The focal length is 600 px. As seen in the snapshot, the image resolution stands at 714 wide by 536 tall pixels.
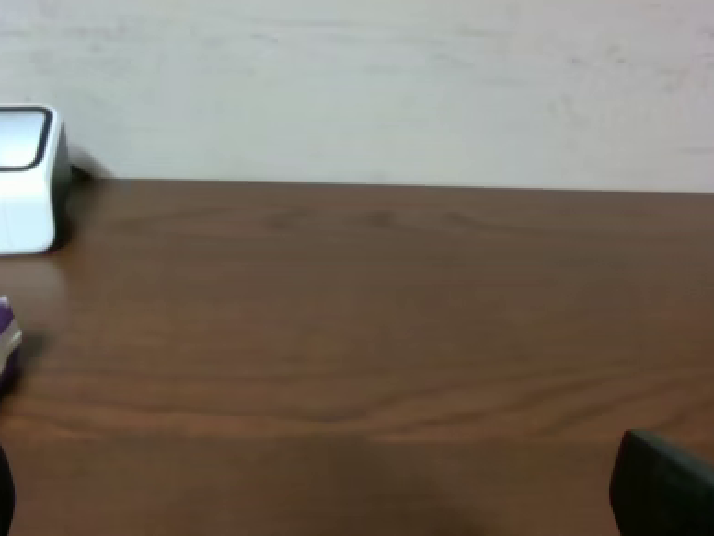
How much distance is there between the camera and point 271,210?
0.551 metres

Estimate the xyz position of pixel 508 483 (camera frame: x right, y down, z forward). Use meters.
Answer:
(0.075, 0.107, 0.303)

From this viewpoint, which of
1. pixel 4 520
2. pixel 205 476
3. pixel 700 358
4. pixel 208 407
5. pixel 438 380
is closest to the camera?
pixel 4 520

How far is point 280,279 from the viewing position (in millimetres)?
450

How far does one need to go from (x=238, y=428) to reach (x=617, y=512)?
247 millimetres

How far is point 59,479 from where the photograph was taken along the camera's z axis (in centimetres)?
27.7

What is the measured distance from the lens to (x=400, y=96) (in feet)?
1.904

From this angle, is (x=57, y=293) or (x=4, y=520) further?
(x=57, y=293)

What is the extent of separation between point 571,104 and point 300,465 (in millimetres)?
462

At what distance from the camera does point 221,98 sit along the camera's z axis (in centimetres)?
56.2

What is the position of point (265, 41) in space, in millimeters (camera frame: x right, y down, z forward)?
(-84, -207, 541)

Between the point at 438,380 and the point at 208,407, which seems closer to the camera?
the point at 208,407

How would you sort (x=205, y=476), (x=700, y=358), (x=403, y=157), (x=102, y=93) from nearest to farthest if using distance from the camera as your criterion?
1. (x=205, y=476)
2. (x=700, y=358)
3. (x=102, y=93)
4. (x=403, y=157)

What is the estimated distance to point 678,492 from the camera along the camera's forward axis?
0.084 m

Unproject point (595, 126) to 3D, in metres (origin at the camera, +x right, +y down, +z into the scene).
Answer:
(0.234, -0.140, 0.616)

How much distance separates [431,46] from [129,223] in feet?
1.043

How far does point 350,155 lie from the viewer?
604 millimetres

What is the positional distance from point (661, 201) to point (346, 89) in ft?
1.108

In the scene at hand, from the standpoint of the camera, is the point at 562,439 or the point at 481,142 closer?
the point at 562,439

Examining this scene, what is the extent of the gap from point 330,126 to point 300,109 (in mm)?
33

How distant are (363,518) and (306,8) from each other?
17.04 inches

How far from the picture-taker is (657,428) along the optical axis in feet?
1.141

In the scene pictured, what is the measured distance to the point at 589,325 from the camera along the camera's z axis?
1.411 ft
